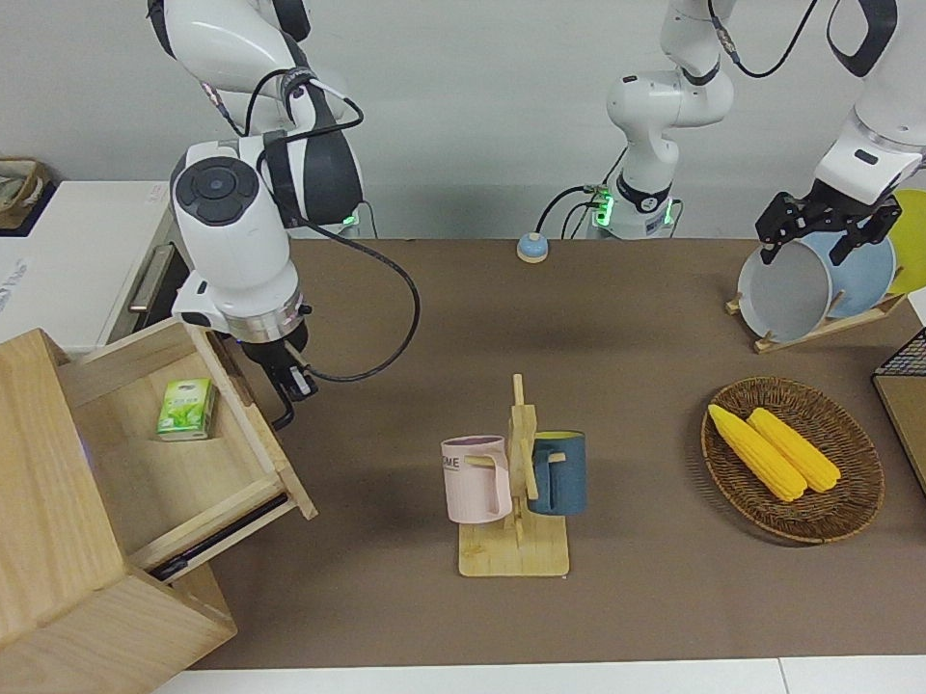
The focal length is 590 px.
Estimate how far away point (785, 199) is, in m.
0.688
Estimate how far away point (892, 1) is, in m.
0.543
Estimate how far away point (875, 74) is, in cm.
57.4
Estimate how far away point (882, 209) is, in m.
0.696
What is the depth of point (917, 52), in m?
0.520
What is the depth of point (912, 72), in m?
0.529
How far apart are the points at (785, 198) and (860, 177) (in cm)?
11.3
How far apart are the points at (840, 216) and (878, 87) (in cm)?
16.2
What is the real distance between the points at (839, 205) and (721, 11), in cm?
53.6
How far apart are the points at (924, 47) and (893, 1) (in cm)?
6.4
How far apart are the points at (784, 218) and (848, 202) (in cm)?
6.6
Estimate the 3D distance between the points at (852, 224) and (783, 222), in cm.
7.9
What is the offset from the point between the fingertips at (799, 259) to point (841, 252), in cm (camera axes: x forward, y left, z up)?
-1.9, -4.4, 0.7
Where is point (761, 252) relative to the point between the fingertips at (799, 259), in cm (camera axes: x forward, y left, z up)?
-1.0, 5.4, 0.8
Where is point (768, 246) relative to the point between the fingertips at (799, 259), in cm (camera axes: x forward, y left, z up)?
-3.2, 5.6, 1.2
